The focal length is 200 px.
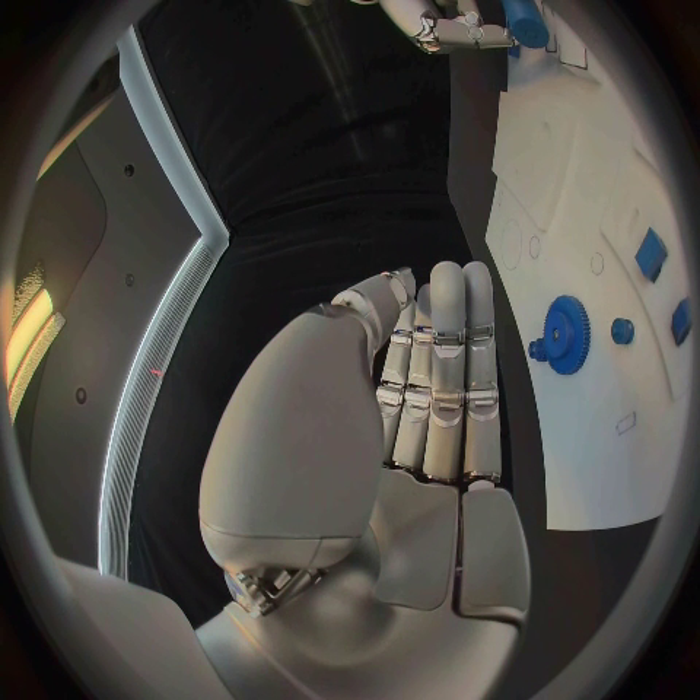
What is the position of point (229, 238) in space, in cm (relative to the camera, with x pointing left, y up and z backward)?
(104.3, 75.9, -137.4)

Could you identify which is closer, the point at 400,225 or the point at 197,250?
the point at 400,225

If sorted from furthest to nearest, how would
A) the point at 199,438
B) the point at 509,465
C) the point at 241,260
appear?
the point at 241,260 > the point at 199,438 > the point at 509,465

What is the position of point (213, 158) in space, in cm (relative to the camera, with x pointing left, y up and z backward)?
(107.8, 119.1, -101.5)

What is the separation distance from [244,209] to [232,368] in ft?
3.744

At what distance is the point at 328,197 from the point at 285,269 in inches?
17.50

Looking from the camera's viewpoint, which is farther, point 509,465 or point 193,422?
point 193,422

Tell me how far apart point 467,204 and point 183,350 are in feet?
4.786

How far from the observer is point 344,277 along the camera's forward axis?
0.784 metres

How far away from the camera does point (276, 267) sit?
96.5cm

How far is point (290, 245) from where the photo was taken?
1.004 m

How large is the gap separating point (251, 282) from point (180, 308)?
0.604m

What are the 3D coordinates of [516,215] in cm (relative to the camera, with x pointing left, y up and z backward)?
(-21.6, 14.3, -18.3)

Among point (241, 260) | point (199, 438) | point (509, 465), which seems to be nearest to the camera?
point (509, 465)

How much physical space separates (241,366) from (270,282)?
1.243 ft

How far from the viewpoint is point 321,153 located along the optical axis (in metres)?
0.886

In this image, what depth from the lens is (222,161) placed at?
40.38 inches

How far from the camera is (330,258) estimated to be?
0.855m

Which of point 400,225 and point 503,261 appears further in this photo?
point 400,225

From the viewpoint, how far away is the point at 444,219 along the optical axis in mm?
734

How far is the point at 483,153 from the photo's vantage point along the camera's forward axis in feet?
0.785

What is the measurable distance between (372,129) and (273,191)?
2.463 ft

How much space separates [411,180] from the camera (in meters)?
0.823
